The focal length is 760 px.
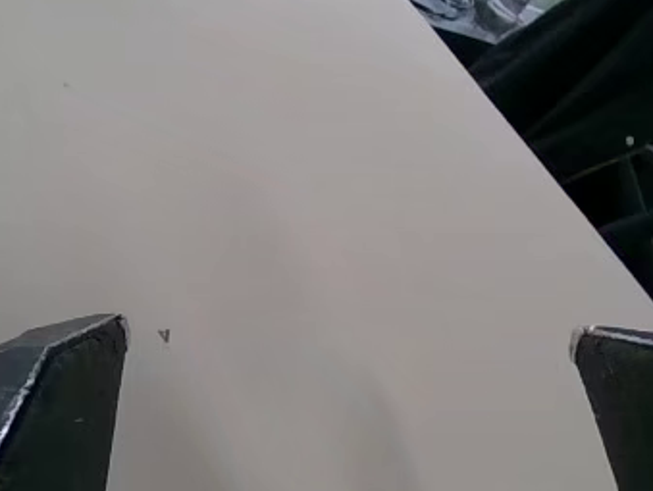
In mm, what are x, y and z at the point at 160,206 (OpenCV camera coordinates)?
(-41, -9, 187)

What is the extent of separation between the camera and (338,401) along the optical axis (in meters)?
0.171

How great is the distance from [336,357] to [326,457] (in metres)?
0.030

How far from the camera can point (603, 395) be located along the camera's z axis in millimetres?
96

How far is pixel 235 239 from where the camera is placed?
0.633ft

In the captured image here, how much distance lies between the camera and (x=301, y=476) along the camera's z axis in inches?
5.92

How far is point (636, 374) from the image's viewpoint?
0.087 meters

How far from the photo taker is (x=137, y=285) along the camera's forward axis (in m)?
0.163

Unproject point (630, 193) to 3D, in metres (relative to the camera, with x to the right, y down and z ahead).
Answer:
(0.344, -0.058, 0.877)

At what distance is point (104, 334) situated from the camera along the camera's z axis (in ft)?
0.294

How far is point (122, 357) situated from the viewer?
0.106 meters

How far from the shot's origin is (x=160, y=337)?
156mm

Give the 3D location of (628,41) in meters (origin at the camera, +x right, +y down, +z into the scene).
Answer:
(0.340, -0.229, 0.884)
